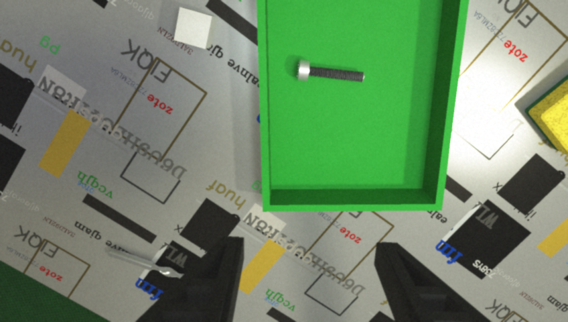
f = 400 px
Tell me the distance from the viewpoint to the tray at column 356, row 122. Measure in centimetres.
38.8 centimetres
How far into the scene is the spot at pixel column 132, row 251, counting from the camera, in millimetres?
440 millimetres
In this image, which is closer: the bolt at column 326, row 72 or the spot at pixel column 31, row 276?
the bolt at column 326, row 72
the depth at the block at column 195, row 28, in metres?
0.338 metres
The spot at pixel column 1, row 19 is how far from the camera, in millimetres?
363 millimetres
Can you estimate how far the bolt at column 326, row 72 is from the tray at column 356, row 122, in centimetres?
6.0 centimetres
